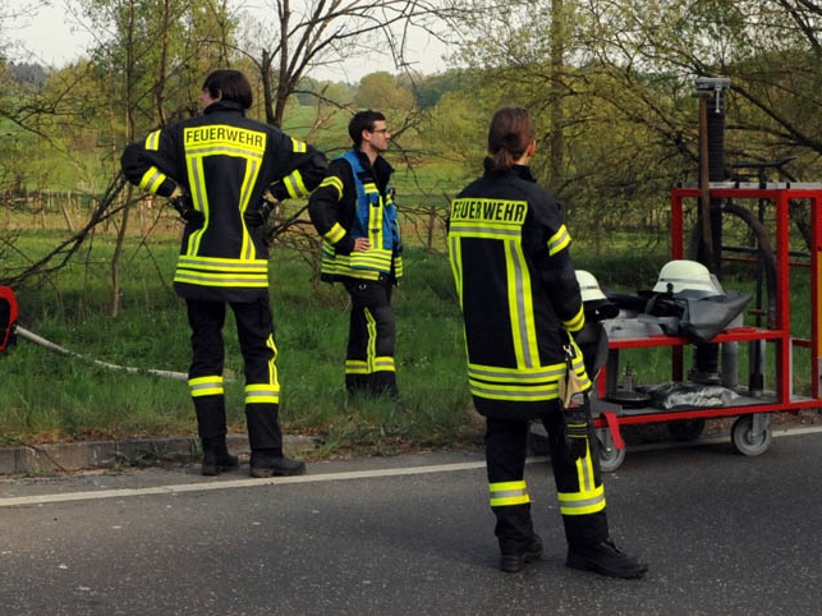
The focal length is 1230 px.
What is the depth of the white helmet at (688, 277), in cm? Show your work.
Endpoints: (652, 288), (723, 291)
Actual span: about 39.2 cm
Span in pixels = sqrt((723 - 652)^2 + (291 - 288)^2) = 71 px
Depth = focal length * actual span / span in pixels = 1230 * 39.2 / 71 = 679.1 cm
